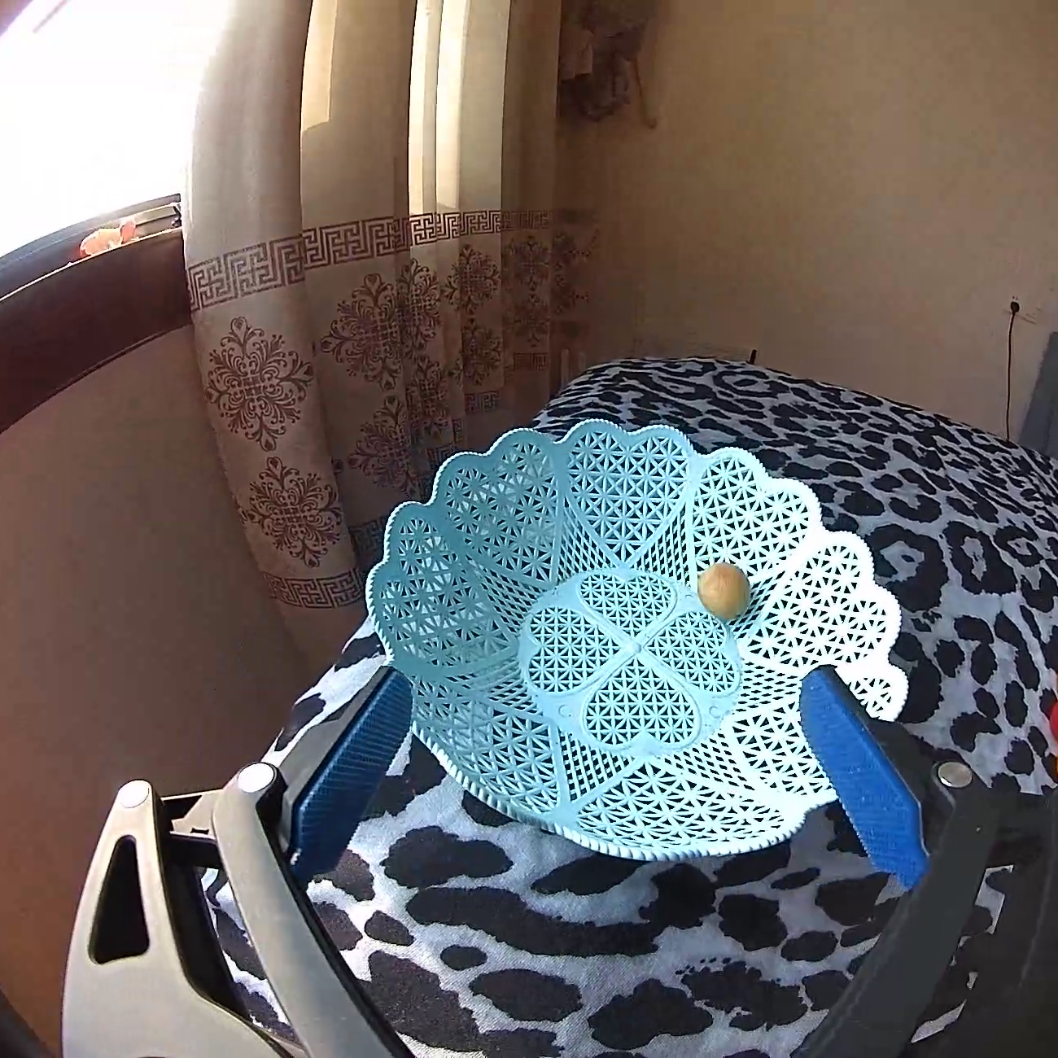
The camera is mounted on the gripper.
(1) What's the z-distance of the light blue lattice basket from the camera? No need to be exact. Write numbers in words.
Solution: twenty-one centimetres
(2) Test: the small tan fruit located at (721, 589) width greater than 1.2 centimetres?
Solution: yes
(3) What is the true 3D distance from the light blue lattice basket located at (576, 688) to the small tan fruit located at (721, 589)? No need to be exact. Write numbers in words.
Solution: eight centimetres
